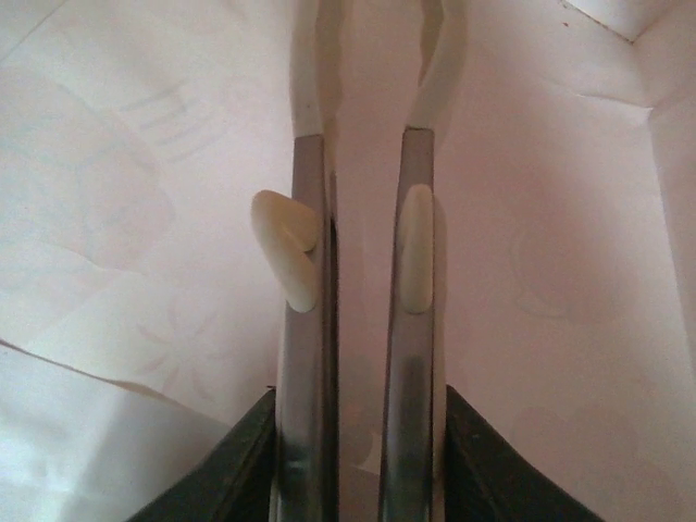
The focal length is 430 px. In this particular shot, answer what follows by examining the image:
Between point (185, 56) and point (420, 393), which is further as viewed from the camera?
point (185, 56)

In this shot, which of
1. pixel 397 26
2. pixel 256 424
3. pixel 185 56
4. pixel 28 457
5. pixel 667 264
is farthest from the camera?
pixel 667 264

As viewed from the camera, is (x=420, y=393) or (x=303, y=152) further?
(x=303, y=152)

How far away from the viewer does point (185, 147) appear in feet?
0.48

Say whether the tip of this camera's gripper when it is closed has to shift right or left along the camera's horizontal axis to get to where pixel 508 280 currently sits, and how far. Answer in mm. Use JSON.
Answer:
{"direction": "right", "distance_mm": 64}

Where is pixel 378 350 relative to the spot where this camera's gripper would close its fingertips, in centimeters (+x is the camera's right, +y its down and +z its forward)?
(0.8, -0.1, 5.6)

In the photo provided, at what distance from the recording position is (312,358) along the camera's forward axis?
8.4 cm

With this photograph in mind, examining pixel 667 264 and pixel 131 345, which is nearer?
pixel 131 345

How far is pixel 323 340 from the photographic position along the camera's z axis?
0.09 meters

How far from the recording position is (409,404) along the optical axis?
0.08m

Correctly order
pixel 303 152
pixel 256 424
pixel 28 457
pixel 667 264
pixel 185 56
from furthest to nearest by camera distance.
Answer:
pixel 667 264
pixel 185 56
pixel 28 457
pixel 303 152
pixel 256 424

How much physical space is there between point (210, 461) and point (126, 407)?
90 millimetres

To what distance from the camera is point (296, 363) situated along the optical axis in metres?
0.08

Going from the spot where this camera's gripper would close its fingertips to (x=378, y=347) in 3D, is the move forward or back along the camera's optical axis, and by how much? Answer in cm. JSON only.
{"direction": "forward", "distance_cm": 5.6}

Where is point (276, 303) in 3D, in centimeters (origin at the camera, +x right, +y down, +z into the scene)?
(-2.6, 1.4, 15.1)

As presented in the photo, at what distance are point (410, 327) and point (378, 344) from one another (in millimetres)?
66

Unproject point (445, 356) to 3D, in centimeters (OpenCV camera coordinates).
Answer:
(3.7, 3.6, 16.6)

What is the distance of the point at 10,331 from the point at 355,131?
5.13 inches

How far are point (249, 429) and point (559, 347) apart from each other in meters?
0.15

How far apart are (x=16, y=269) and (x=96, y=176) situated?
0.122ft

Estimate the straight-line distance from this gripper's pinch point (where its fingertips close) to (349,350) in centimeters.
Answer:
5.1

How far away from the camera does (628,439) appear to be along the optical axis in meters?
0.18

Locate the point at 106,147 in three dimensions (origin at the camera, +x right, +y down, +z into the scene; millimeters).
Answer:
(-81, -39, 140)

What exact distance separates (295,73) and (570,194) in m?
0.13

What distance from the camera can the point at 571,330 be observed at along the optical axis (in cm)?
18.1

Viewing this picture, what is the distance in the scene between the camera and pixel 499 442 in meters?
0.07

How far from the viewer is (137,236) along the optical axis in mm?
140
